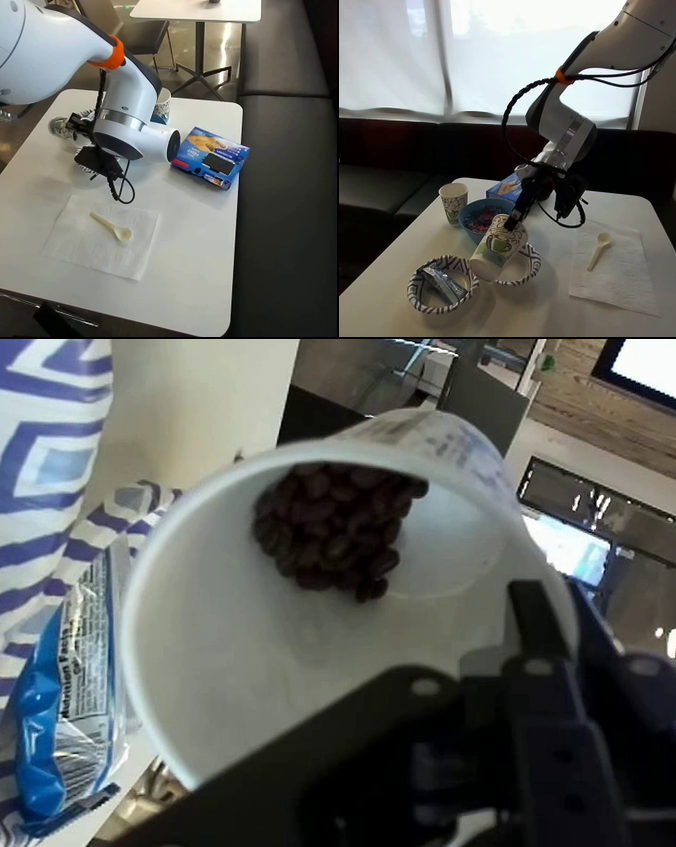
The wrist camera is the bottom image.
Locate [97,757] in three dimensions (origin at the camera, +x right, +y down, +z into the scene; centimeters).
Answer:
(-8.9, 6.1, 30.8)

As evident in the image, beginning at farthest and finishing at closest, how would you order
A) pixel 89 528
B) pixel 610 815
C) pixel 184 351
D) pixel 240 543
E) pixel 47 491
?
pixel 184 351, pixel 89 528, pixel 47 491, pixel 240 543, pixel 610 815

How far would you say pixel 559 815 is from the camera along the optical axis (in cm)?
8.6

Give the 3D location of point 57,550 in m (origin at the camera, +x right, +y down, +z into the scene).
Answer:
(-0.078, -0.012, 0.227)

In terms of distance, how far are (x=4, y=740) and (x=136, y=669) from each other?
0.16 meters

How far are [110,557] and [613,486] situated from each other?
4.33m

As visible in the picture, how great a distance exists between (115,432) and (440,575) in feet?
0.46

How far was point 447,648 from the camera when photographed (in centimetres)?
22.2

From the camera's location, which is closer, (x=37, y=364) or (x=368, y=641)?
(x=37, y=364)

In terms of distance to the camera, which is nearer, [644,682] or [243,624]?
[644,682]

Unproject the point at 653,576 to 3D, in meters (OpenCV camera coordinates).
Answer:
(1.618, -0.083, 3.958)

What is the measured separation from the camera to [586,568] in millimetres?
4006

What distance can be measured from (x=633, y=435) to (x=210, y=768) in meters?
4.46

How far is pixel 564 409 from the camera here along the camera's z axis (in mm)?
4269

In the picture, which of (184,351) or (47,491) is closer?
(47,491)

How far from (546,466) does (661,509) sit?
0.66 metres

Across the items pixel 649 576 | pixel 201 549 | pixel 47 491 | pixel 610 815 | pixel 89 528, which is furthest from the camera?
pixel 649 576

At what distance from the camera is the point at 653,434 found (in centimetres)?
415.2

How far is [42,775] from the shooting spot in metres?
0.29

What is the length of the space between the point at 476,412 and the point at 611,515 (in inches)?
49.69

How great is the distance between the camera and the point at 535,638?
0.14 metres

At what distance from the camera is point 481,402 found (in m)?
3.32

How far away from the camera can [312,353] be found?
2661mm
